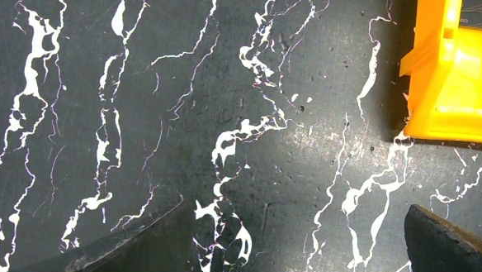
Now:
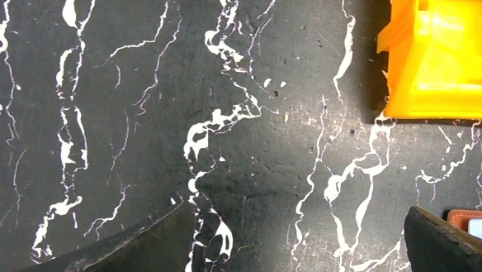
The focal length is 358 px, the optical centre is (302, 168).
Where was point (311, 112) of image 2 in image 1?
[334, 127]
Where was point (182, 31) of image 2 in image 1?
[219, 45]
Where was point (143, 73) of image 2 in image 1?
[179, 81]
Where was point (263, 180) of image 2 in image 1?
[285, 189]
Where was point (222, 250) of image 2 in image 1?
[241, 254]
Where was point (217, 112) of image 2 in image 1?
[246, 121]
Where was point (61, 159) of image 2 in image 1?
[96, 157]
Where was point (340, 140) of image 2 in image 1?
[360, 155]
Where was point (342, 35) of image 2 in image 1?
[367, 58]
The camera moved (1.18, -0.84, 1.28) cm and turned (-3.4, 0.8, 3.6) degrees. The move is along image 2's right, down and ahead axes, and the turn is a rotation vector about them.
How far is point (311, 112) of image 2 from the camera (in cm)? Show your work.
Same point in image 1: (334, 127)
Lens distortion: small
Corrected for the turn = (334, 127) rotated by (3.4, -0.8, -3.6) degrees = (326, 104)
Parallax in x = 326 − 311 = 15 px
Pixels from centre = 326 − 302 = 24 px
Depth = (focal length × move right − pixels from centre × move ahead) ÷ parallax = (358 × 1.18 − 24 × 1.28) ÷ 15 = (422.44 − 30.72) ÷ 15 = 391.72 ÷ 15 = 26.1 cm
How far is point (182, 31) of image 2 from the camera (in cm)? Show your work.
Same point in image 1: (219, 45)
Lens distortion: small
Corrected for the turn = (219, 45) rotated by (3.4, -0.8, -3.6) degrees = (203, 26)
Parallax in x = 203 − 182 = 21 px
Pixels from centre = 203 − 302 = -99 px
Depth = (focal length × move right − pixels from centre × move ahead) ÷ parallax = (358 × 1.18 − (-99) × 1.28) ÷ 21 = (422.44 − (-126.72)) ÷ 21 = 549.16 ÷ 21 = 26.2 cm
